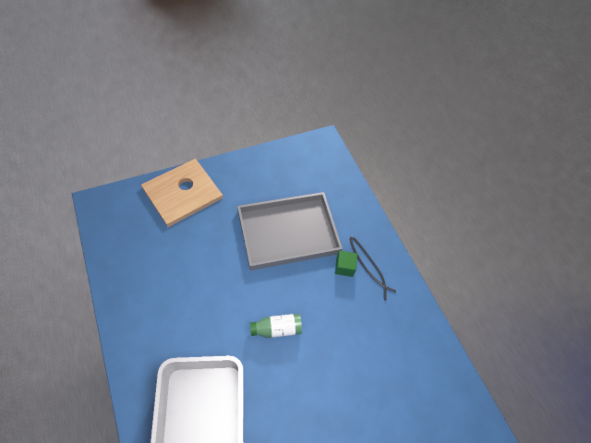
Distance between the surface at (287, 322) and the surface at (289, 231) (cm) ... 25.9 cm
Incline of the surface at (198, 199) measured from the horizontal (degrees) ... 0°
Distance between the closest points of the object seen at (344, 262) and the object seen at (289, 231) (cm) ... 0.9 cm
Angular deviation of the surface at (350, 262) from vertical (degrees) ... 90°
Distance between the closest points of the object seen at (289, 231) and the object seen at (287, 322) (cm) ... 13.0 cm
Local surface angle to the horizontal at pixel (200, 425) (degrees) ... 0°
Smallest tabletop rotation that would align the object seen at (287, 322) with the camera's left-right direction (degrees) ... 8°
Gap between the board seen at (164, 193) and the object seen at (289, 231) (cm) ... 5.8 cm
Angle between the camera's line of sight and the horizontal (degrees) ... 60°
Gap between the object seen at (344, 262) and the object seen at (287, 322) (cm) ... 14.5 cm
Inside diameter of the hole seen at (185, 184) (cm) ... 4.0 cm
